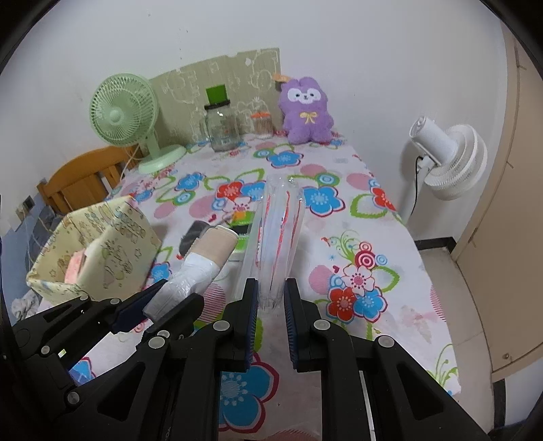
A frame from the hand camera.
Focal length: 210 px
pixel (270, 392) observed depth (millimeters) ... 147
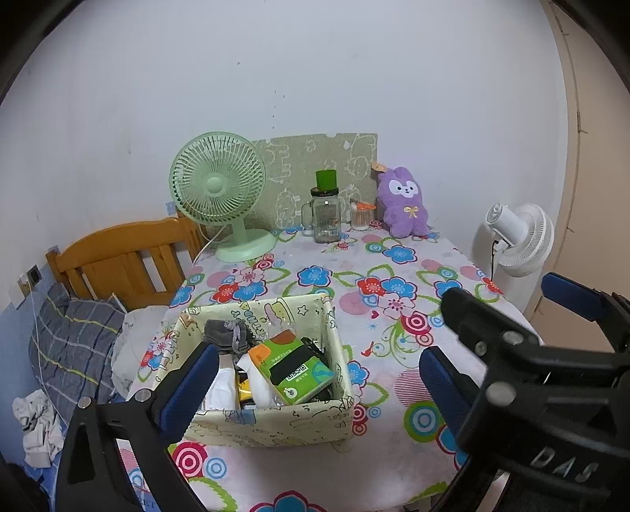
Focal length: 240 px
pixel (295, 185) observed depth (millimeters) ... 688
